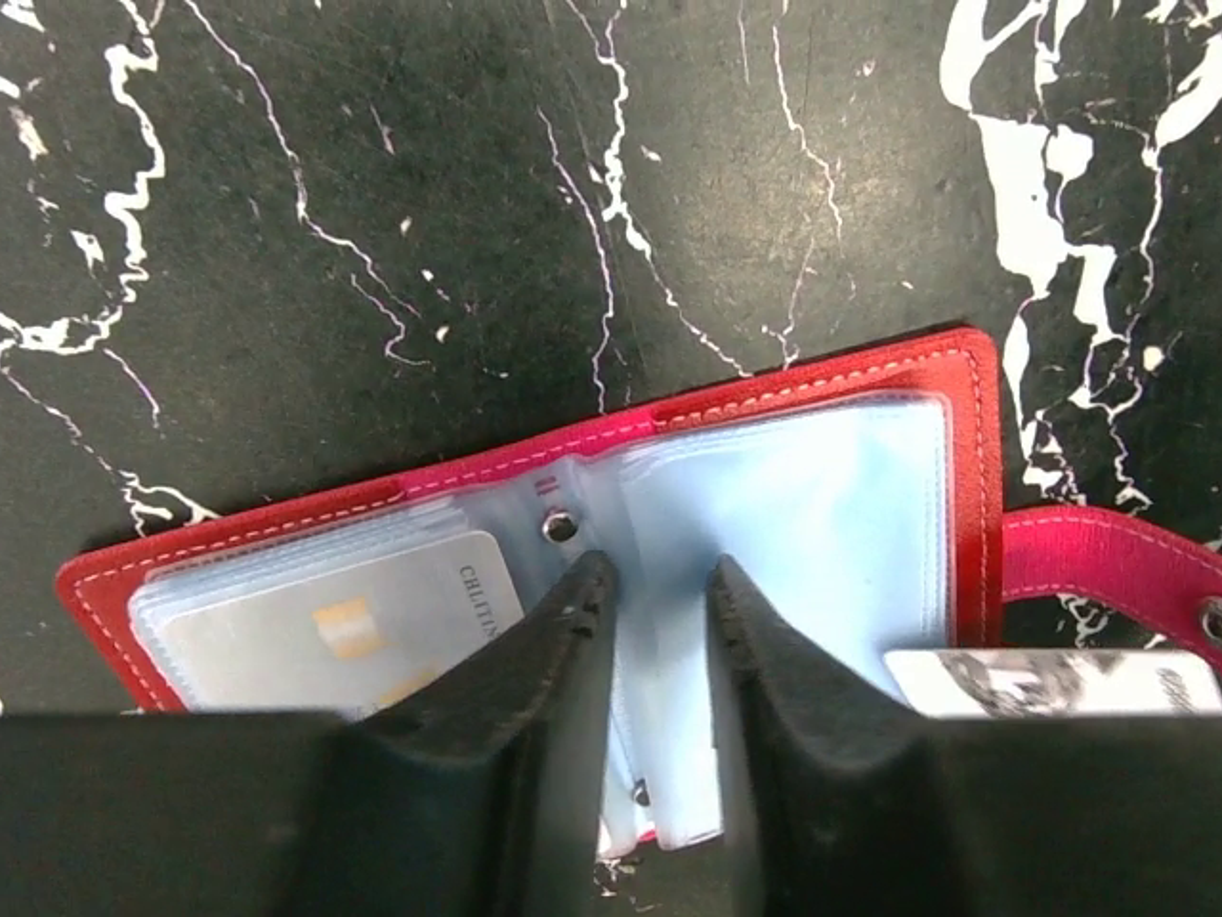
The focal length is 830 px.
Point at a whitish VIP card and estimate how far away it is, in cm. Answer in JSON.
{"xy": [957, 682], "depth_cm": 14.9}
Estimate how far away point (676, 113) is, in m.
0.117
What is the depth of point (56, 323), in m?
0.118
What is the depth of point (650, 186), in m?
0.121
